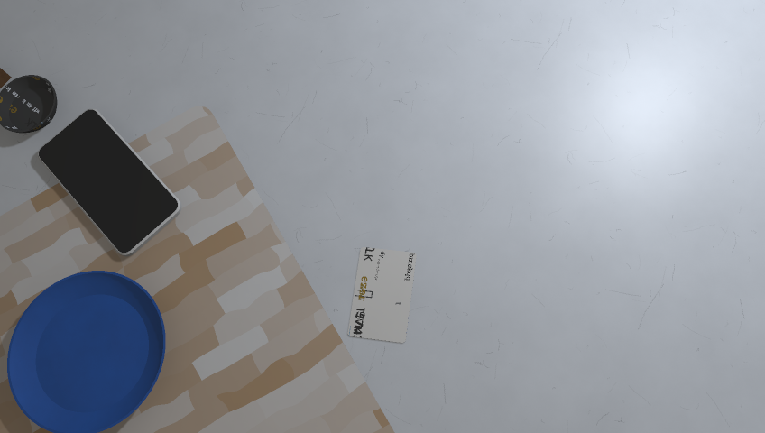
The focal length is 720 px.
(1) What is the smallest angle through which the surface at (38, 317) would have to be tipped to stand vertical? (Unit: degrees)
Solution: About 60 degrees
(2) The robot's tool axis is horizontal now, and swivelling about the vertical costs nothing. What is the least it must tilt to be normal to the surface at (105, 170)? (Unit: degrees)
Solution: About 90 degrees
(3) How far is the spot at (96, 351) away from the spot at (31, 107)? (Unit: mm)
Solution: About 281 millimetres
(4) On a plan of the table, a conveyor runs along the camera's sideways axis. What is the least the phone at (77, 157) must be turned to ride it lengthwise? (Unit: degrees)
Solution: About 47 degrees
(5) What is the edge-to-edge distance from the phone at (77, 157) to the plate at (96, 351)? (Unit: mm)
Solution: About 21 millimetres
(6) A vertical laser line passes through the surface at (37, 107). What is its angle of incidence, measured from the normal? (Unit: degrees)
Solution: About 0 degrees
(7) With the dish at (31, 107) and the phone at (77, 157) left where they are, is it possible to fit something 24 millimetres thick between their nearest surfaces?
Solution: No
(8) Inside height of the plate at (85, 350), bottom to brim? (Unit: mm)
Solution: About 12 millimetres
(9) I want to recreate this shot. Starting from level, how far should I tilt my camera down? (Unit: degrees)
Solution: About 71 degrees
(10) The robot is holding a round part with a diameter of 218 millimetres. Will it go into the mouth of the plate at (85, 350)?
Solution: No
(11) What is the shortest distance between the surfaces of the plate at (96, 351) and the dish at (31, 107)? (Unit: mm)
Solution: About 169 millimetres
